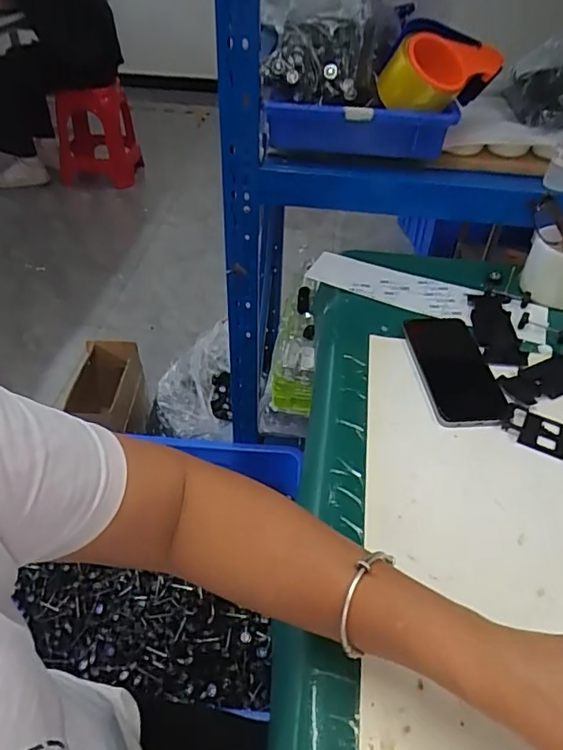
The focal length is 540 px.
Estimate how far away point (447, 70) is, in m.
0.635
